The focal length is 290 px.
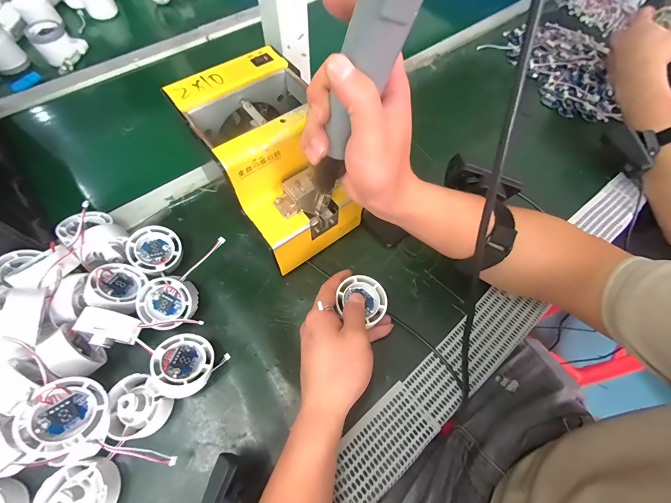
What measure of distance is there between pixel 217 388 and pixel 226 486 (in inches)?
3.65

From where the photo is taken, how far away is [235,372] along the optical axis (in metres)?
0.305

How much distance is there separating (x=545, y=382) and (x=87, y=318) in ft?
1.976

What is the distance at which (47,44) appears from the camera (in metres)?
0.512

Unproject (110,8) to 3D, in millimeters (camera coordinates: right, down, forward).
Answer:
(-472, -508, 618)

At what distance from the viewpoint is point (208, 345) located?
12.07 inches

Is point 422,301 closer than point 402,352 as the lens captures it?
No

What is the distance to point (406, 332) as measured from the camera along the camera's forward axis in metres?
0.317

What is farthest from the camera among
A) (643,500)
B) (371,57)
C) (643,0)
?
(643,0)

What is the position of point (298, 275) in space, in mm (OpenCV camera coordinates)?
(-45, 29, 357)

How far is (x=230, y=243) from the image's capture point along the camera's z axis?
36.5 centimetres

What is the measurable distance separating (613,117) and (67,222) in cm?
82.4

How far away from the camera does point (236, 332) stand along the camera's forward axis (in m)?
0.321

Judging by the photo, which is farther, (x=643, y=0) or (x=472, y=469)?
(x=643, y=0)

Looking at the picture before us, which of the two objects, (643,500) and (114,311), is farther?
(114,311)

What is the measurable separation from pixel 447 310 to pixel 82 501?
378 millimetres

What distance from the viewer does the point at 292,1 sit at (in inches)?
12.48

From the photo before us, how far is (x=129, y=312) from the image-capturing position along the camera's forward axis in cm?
30.2

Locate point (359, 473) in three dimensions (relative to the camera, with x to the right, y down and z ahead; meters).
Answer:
(0.022, 0.201, 0.268)

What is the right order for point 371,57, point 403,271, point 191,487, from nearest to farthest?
1. point 371,57
2. point 191,487
3. point 403,271

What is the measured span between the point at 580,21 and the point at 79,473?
3.569 ft

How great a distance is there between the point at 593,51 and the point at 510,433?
67.0cm

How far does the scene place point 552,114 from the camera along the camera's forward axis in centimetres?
51.0
